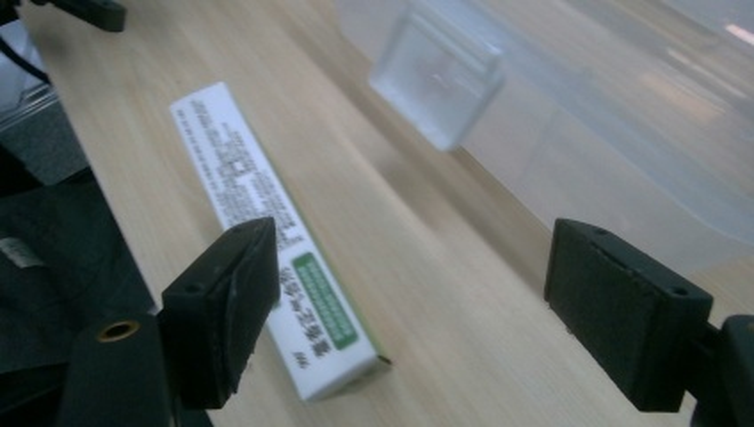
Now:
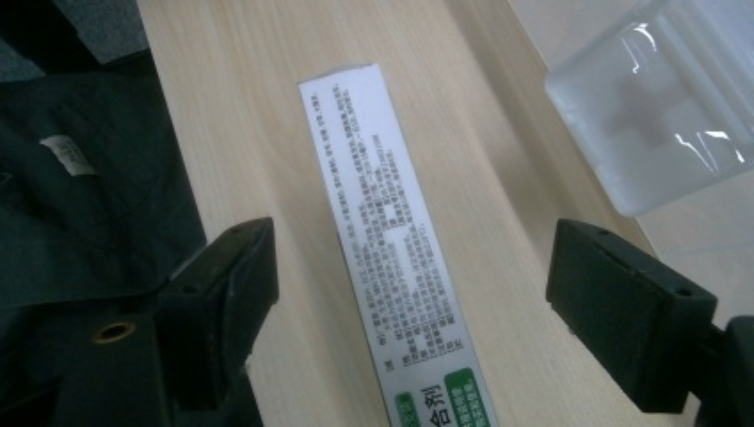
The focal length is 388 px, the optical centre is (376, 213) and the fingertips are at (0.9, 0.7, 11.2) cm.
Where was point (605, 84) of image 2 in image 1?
[408, 68]
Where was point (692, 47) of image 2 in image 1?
[438, 27]
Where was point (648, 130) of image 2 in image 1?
[441, 90]
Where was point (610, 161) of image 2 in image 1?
[426, 118]
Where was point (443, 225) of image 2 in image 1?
[341, 217]
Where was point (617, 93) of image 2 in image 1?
[416, 71]
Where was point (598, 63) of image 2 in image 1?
[399, 55]
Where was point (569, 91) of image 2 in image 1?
[390, 80]
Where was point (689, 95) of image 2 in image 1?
[453, 59]
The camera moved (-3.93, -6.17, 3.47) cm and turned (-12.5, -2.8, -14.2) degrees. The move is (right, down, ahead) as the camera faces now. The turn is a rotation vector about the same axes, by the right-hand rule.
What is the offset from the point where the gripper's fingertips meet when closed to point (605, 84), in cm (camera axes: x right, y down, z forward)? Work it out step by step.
In image 1: (408, 68)
Lens distortion: small
With the camera's turn undone = (408, 68) rotated by (12.5, 2.8, 14.2) degrees = (482, -23)
Shift in x = 482 - 605 = -123 px
Pixels from centre = 482 - 376 = 106 px
Depth = (focal length · move right - pixels from centre · move ahead) / shift = (388 · (-3.93) - 106 · 3.47) / (-123) = (-1524.84 - 367.82) / (-123) = -1892.66 / (-123) = 15.4 cm
Right of the camera = (x - centre x) · depth / focal length = (605 - 376) · 15.4 / 388 = 9.1 cm
Down from the camera = (y - centre y) · depth / focal length = (84 - 213) · 15.4 / 388 = -5.1 cm
Offset = (right, down, depth) - fingertips = (9.1, -5.1, 15.4) - (0.9, 0.7, 11.2) = (8.2, -5.8, 4.2) cm
Would closing now pinch that exact spot? no
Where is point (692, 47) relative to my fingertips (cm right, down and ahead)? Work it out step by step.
In image 1: (438, 27)
Lens distortion: small
With the camera's turn undone = (438, 27) rotated by (12.5, 2.8, 14.2) degrees = (530, -66)
Shift in x = 530 - 692 = -162 px
Pixels from centre = 530 - 376 = 154 px
Depth = (focal length · move right - pixels from centre · move ahead) / shift = (388 · (-3.93) - 154 · 3.47) / (-162) = (-1524.84 - 534.38) / (-162) = -2059.22 / (-162) = 12.7 cm
Right of the camera ≈ 10.5 cm
Down from the camera ≈ -5.5 cm
Offset = (right, down, depth) - fingertips = (10.5, -5.5, 12.7) - (0.9, 0.7, 11.2) = (9.6, -6.2, 1.5) cm
Would closing now pinch that exact spot? no
